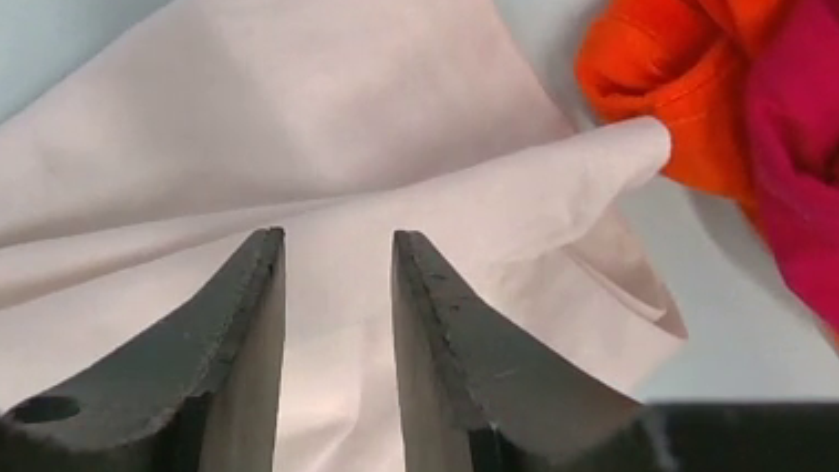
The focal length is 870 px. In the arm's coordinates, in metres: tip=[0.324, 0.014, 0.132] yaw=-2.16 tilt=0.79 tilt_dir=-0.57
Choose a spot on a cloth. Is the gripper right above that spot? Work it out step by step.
Cloth: pixel (337, 91)
Spot straight below the gripper: (348, 171)
Gap right in the picture ~ -0.004 m
Gap up in the picture ~ 0.024 m
Picture right, in the arm's axes = (cos(yaw), sin(yaw)) = (cos(-2.16), sin(-2.16)) = (-0.556, -0.831)
Picture up, in the arm's axes = (-sin(yaw), cos(yaw)) = (0.831, -0.556)
Move = gap right * picture right + gap up * picture up = -0.004 * (-0.556, -0.831) + 0.024 * (0.831, -0.556) = (0.022, -0.010) m
New position = tip + move = (0.324, 0.014) + (0.022, -0.010) = (0.346, 0.004) m
Distance to move = sqrt(0.022**2 + (-0.010)**2) = 0.024 m
Lined up (within 0.02 m)? 0.024 >= 0.02, so no
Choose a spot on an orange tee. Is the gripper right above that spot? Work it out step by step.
Orange tee: pixel (667, 56)
Spot straight below the gripper: (348, 171)
Gap right in the picture ~ 0.090 m
Gap up in the picture ~ 0.033 m
Picture right, in the arm's axes = (cos(yaw), sin(yaw)) = (cos(-2.16), sin(-2.16)) = (-0.556, -0.831)
Picture up, in the arm's axes = (-sin(yaw), cos(yaw)) = (0.831, -0.556)
Move = gap right * picture right + gap up * picture up = 0.090 * (-0.556, -0.831) + 0.033 * (0.831, -0.556) = (-0.023, -0.093) m
New position = tip + move = (0.324, 0.014) + (-0.023, -0.093) = (0.301, -0.079) m
Distance to move = sqrt((-0.023)**2 + (-0.093)**2) = 0.096 m
Lined up (within 0.02 m)? 0.096 >= 0.02, so no
